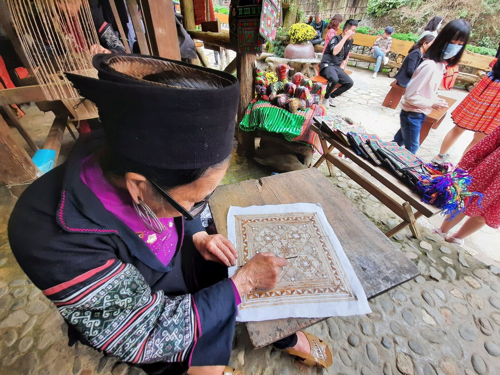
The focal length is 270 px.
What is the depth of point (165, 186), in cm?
52.7
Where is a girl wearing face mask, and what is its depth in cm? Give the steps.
Position in the image: (430, 82)
Opposite edges: (400, 145), (460, 19)
Size in pixels = sqrt((460 - 400)^2 + (145 - 19)^2) = 140 px
Physical size: about 84.4 cm
Distance from the camera = focal length * physical size / size in pixels = 270 * 84.4 / 140 = 162.8 cm
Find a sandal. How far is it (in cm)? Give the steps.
Position in the image: (316, 352)
Opposite edges: (285, 349), (332, 358)
Size in pixels = sqrt((332 - 285)^2 + (358 - 349)^2) = 48 px
Physical size: about 16.4 cm
Distance from the camera = focal length * physical size / size in pixels = 270 * 16.4 / 48 = 92.2 cm
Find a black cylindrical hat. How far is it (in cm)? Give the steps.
Position in the image: (163, 109)
Opposite edges: (67, 76), (232, 132)
Size in pixels = sqrt((232 - 67)^2 + (132 - 76)^2) = 174 px
Physical size: about 30.5 cm
Distance from the camera = focal length * physical size / size in pixels = 270 * 30.5 / 174 = 47.3 cm
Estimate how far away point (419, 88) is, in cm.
166.2
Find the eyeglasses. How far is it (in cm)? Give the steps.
Position in the image: (179, 207)
Opposite edges: (147, 179), (202, 211)
Size in pixels = sqrt((202 - 147)^2 + (211 - 179)^2) = 64 px
Physical size: about 14.1 cm
Distance from the camera = focal length * physical size / size in pixels = 270 * 14.1 / 64 = 59.5 cm
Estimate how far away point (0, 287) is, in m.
1.121
